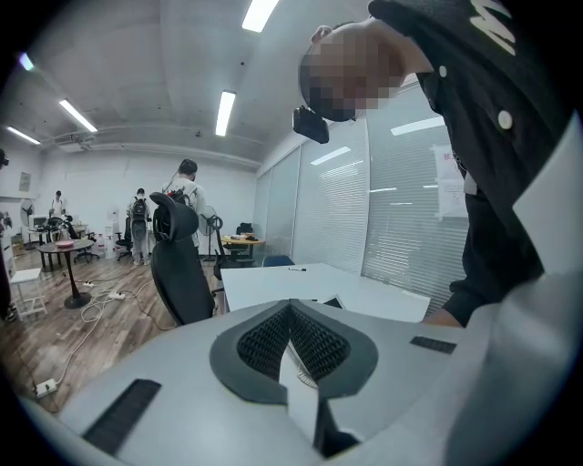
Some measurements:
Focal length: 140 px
Which is nearer to the camera, would you say: pixel (253, 228) or pixel (296, 217)? Use a full sentence.
Answer:
Comparing pixel (253, 228) with pixel (296, 217), the nearer to the camera is pixel (296, 217).
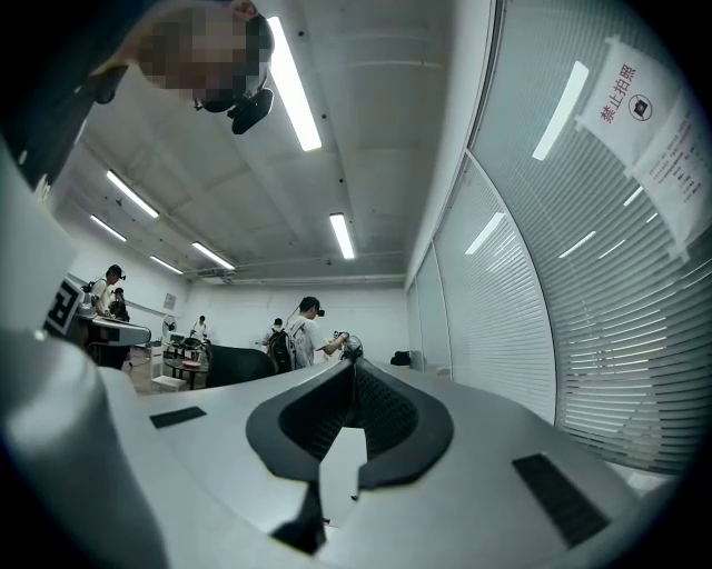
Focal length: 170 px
Which is nearer to the camera, would you say: pixel (419, 198) or pixel (453, 286)? Use a full sentence.
Answer:
Comparing pixel (419, 198) with pixel (453, 286), the nearer to the camera is pixel (453, 286).
